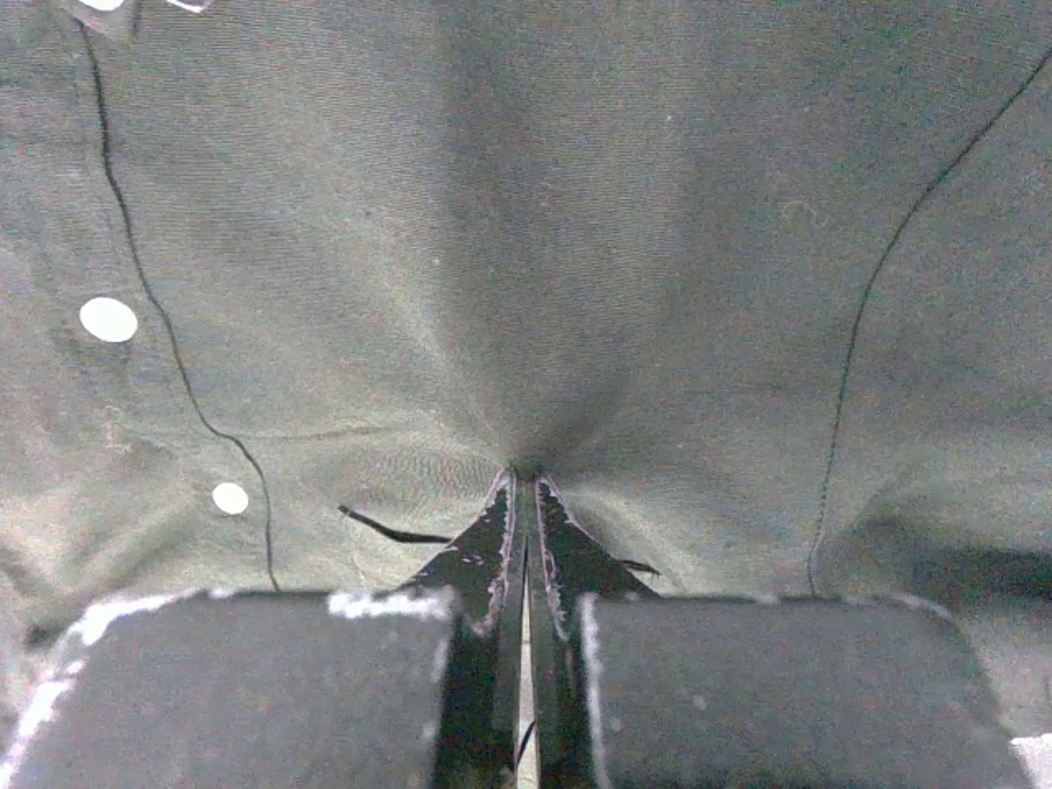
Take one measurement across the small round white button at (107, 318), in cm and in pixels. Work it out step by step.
Physical size ≈ 1.5 cm
Edge pixels: (82, 306), (135, 333)
Size in the image = √((135 − 82)² + (333 − 306)²) = 59 px
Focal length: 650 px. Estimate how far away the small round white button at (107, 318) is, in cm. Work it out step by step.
Depth = focal length × physical size / size in the image = 650 × 1.5 / 59 = 16.5 cm
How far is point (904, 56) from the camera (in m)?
0.109
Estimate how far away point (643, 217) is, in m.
0.133
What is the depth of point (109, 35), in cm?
12.9
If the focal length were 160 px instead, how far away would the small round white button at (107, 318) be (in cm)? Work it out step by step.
Depth = focal length × physical size / size in the image = 160 × 1.5 / 59 = 4.1 cm
